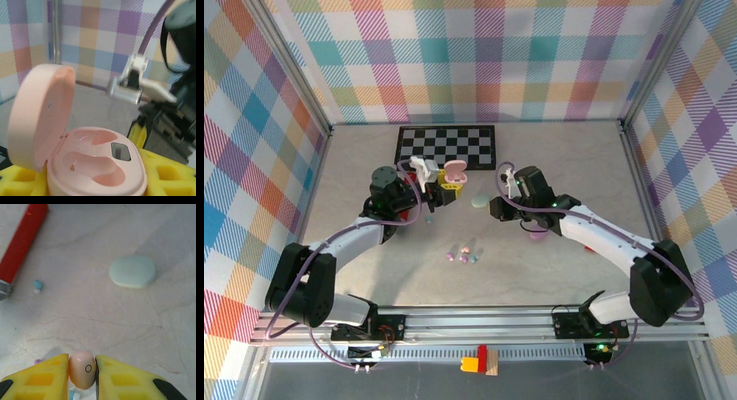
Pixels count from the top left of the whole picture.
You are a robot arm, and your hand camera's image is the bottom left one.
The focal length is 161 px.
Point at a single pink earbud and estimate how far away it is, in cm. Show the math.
Location: (82, 367)
Endpoints: (82, 351), (82, 389)
Apparent size = 389 − 351 = 38 px
Physical size ≈ 2.0 cm
Distance = focal length × physical size / apparent size = 161 × 2.0 / 38 = 8.5 cm
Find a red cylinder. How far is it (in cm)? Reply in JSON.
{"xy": [18, 247], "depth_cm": 33.1}
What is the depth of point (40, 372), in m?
0.070
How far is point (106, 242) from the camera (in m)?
0.265
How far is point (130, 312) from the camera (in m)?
0.224
